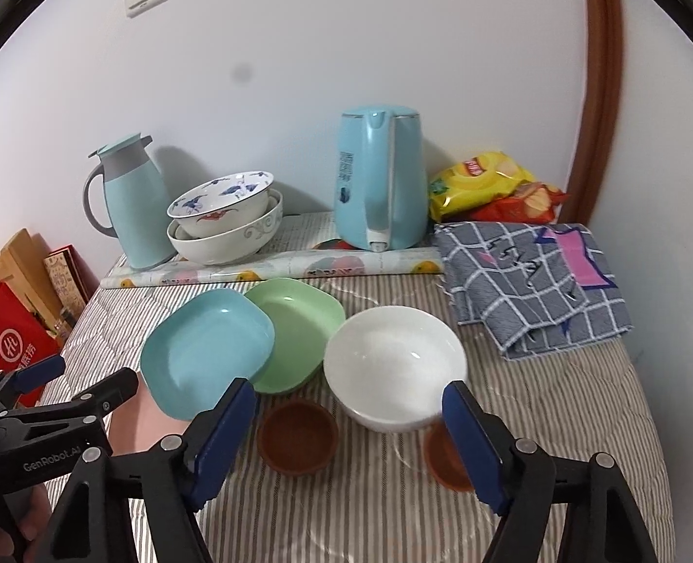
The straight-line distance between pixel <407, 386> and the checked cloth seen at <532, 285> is 8.2 inches.
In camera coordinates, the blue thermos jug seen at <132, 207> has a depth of 15.7 inches.
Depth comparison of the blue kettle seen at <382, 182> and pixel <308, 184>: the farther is pixel <308, 184>.
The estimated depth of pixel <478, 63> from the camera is 14.5 inches.
